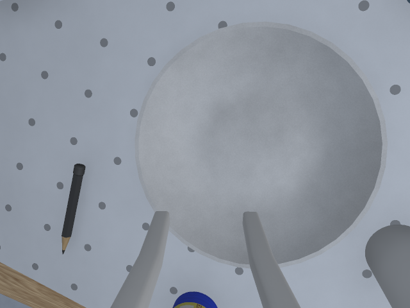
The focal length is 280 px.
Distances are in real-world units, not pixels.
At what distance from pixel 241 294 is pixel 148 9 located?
25.4 centimetres

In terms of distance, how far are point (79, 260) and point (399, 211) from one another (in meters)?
0.28

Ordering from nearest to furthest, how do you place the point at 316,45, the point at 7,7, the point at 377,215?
1. the point at 316,45
2. the point at 377,215
3. the point at 7,7

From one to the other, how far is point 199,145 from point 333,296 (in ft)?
0.55

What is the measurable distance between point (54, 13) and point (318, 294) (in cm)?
32.9

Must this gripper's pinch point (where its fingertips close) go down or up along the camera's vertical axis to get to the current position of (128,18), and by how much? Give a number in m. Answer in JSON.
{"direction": "up", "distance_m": 0.146}

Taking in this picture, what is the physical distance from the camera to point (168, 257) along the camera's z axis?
9.82 inches

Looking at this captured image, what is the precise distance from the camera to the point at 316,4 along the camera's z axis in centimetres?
20.3

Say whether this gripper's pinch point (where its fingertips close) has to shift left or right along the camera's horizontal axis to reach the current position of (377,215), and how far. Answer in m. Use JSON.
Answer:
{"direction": "right", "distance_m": 0.133}

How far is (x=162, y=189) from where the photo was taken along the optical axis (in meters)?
0.22

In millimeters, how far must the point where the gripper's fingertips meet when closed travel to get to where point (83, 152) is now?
160

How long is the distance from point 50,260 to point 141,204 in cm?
11.6

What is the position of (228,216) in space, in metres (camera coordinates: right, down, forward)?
(0.020, 0.051, 0.224)

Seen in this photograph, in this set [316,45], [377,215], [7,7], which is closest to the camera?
[316,45]

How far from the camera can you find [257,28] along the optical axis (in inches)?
7.08

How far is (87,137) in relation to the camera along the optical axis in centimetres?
24.9

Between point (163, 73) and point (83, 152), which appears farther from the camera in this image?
point (83, 152)

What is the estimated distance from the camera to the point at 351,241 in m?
0.22

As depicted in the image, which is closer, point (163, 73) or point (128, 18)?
point (163, 73)

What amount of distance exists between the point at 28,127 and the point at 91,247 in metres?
0.13

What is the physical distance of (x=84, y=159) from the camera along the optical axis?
9.93 inches

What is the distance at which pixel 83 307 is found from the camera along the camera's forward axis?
10.75 inches

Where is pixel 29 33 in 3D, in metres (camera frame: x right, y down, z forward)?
(-0.157, -0.108, 0.246)

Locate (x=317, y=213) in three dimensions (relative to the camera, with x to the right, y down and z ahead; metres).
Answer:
(0.083, 0.044, 0.204)

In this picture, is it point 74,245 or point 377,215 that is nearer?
point 377,215

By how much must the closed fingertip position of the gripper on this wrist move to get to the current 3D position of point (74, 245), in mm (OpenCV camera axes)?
(-126, 55, 123)

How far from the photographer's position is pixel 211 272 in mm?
244
